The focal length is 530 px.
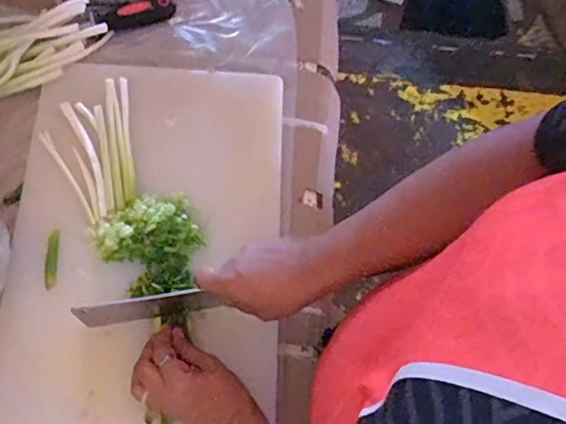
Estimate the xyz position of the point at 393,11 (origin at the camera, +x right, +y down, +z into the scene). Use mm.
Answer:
(342, -641, 1761)

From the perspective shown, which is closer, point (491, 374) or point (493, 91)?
point (491, 374)

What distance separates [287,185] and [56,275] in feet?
0.958

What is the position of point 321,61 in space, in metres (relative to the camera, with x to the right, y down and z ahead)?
(0.050, -0.209, 0.748)

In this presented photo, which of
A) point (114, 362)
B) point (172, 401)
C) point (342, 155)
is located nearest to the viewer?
point (172, 401)

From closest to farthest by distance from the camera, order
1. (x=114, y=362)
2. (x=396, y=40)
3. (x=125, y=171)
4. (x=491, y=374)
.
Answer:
1. (x=491, y=374)
2. (x=114, y=362)
3. (x=125, y=171)
4. (x=396, y=40)

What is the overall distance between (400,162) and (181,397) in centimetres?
122.9

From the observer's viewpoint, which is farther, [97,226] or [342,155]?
[342,155]

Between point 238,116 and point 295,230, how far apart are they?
162mm

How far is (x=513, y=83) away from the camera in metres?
1.794

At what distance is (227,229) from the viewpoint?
0.626 m

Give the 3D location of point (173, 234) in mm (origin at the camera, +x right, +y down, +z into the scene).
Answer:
(-126, 26, 600)

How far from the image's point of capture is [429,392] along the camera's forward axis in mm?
269

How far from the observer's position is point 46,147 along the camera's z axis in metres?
0.615

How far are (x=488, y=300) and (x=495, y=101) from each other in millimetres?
1579

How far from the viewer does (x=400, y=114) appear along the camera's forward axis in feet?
5.329

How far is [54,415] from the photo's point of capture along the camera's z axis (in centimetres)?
53.1

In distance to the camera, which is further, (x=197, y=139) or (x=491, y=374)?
(x=197, y=139)

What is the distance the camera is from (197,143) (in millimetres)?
648

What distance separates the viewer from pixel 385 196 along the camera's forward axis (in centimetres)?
47.1

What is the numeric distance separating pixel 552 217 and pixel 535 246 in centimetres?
1.5

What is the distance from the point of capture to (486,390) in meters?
0.248

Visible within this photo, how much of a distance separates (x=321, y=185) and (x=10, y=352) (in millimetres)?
411
